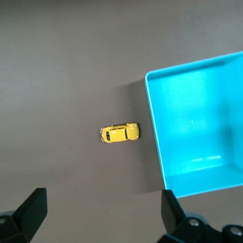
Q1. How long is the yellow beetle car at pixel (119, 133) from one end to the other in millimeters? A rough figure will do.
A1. Approximately 107 millimetres.

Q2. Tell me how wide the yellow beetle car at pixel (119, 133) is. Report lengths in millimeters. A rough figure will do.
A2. Approximately 46 millimetres.

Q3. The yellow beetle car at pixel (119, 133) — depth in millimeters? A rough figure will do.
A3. Approximately 530 millimetres.

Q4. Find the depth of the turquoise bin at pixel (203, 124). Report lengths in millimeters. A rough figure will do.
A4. Approximately 553 millimetres.

